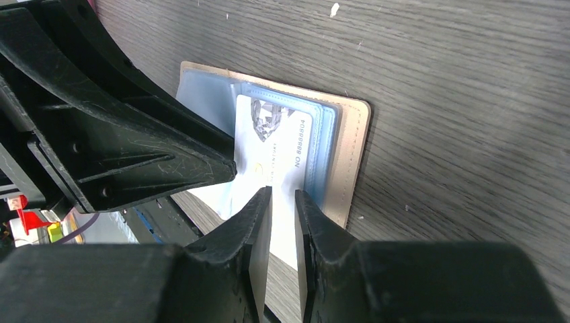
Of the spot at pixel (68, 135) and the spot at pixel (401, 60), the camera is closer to the spot at pixel (401, 60).
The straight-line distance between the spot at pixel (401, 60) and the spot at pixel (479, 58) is 2.7 cm.
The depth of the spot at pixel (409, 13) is 10.9 cm.
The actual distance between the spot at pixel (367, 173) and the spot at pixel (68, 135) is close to 14.7 cm.
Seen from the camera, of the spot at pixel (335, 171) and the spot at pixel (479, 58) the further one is the spot at pixel (335, 171).
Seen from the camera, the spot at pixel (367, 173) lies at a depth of 13.3 cm.
